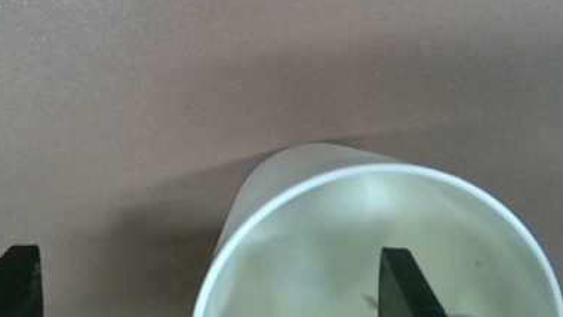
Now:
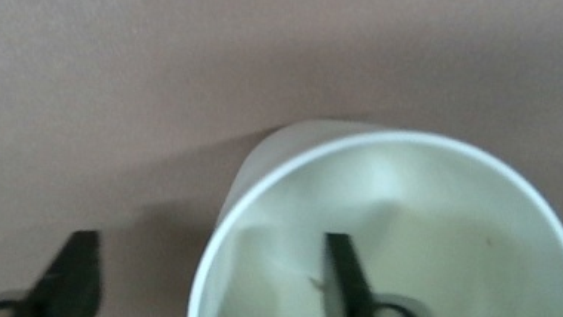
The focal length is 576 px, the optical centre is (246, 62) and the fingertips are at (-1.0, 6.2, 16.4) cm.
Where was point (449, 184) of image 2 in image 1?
[441, 208]
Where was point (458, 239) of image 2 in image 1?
[449, 257]
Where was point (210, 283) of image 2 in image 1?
[212, 301]
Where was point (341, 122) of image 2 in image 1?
[338, 146]
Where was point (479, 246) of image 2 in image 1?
[468, 266]
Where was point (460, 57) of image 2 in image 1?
[450, 79]
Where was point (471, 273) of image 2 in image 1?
[463, 291]
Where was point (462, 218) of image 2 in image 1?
[453, 239]
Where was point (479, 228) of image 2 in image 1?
[468, 249]
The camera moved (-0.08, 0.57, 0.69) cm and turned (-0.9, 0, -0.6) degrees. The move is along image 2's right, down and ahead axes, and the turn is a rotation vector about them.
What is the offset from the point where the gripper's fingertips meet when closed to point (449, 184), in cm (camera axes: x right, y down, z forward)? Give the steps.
In image 1: (441, 208)
Lens distortion: small, but there's too little parallax to triangulate reliably
Depth ≈ 16.4 cm
Right of the camera = (x - centre x) * depth / focal length = (449 - 246) * 16.4 / 576 = 5.8 cm
Down from the camera = (y - centre y) * depth / focal length = (184 - 62) * 16.4 / 576 = 3.5 cm
Offset = (right, down, depth) - fingertips = (5.8, 3.5, 16.4) - (-1.0, 6.2, 16.4) = (6.8, -2.7, 0.0) cm
Between the fingers? no
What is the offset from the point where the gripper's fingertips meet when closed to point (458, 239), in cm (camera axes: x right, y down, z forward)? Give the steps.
In image 1: (449, 257)
Lens distortion: small
With the camera's turn undone = (449, 257) rotated by (0.9, 0, 0.6) degrees = (446, 249)
Shift in x = 446 - 458 = -12 px
Pixels from centre = 446 - 246 = 200 px
Depth = (focal length * move right - pixels from centre * move ahead) / shift = (576 * (-0.08) - 200 * 0.69) / (-12) = (-46.08 - 138) / (-12) = -184.08 / (-12) = 15.3 cm
Right of the camera = (x - centre x) * depth / focal length = (458 - 246) * 15.3 / 576 = 5.6 cm
Down from the camera = (y - centre y) * depth / focal length = (239 - 62) * 15.3 / 576 = 4.7 cm
Offset = (right, down, depth) - fingertips = (5.6, 4.7, 15.3) - (-1.0, 6.2, 16.4) = (6.6, -1.5, -1.1) cm
Between the fingers? no
